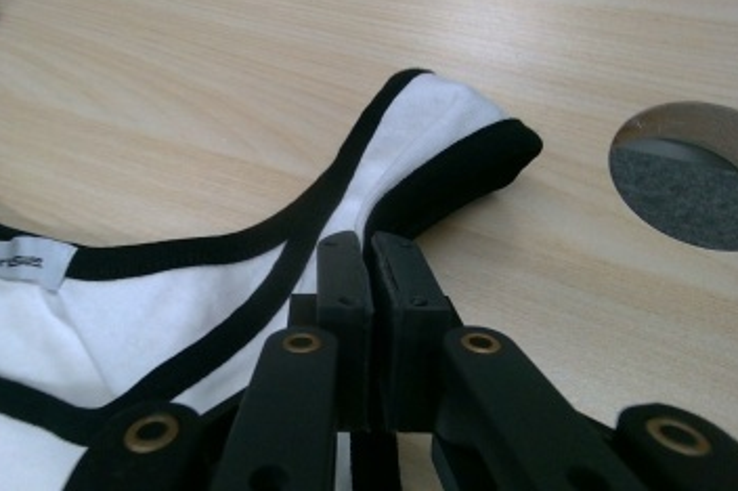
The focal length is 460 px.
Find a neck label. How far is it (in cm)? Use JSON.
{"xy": [17, 252], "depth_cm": 15.1}
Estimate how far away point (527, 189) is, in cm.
13.7
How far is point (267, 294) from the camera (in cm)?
12.0
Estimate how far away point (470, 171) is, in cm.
11.6
